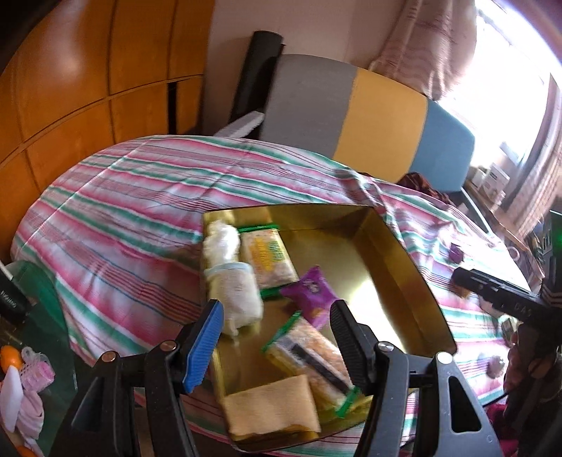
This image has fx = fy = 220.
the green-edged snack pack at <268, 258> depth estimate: 27.4 cm
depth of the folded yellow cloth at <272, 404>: 13.5 cm
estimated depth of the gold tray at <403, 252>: 28.2 cm
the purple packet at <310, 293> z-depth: 23.7 cm
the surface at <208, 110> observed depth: 116.0 cm
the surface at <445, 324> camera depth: 20.3 cm
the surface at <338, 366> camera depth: 18.3 cm
